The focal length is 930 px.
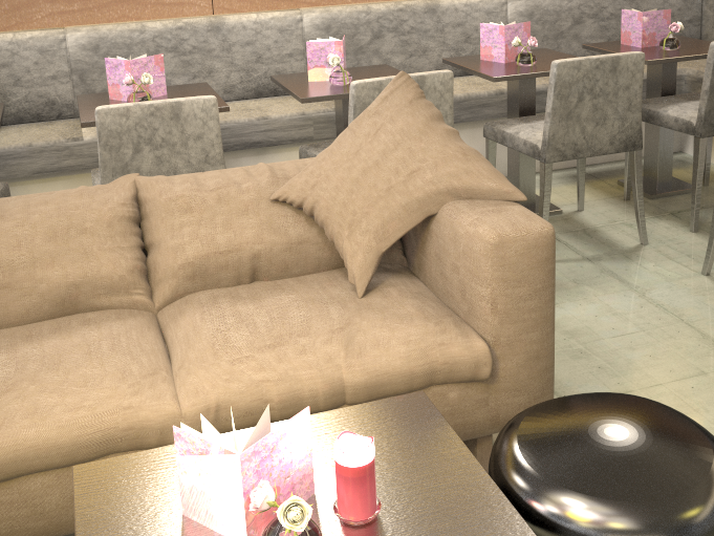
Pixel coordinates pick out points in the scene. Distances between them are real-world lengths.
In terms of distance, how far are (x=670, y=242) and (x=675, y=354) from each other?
926 mm

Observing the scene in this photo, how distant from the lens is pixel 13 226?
7.31 ft

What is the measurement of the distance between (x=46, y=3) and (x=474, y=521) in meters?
3.34

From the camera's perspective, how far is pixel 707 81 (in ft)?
11.4

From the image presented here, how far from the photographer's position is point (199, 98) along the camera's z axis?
287cm

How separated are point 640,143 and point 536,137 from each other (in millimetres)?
397

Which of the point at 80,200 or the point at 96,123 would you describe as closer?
the point at 80,200

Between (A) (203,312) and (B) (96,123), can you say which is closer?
(A) (203,312)

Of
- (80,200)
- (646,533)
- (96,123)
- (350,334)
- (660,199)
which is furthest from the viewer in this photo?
(660,199)

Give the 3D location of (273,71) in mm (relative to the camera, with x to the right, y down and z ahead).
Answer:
(-391, -909, 4241)

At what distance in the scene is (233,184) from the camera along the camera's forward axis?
238cm

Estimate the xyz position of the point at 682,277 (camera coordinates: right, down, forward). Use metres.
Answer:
(1.15, 0.03, 3.30)

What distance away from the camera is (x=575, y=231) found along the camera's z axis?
148 inches

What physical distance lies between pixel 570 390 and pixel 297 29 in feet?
7.57

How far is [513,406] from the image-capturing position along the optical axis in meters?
2.19

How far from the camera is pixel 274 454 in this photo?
1.46 meters

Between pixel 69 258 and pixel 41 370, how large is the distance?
0.32 metres

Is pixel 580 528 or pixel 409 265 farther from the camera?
pixel 409 265

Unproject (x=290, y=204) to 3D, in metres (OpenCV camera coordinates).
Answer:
(-0.17, -0.17, 2.39)

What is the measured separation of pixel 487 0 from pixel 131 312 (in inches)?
112

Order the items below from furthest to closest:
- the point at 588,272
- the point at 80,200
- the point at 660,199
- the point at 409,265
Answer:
the point at 660,199 → the point at 588,272 → the point at 409,265 → the point at 80,200

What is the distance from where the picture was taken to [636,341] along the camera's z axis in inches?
113

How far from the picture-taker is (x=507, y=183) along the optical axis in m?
2.22
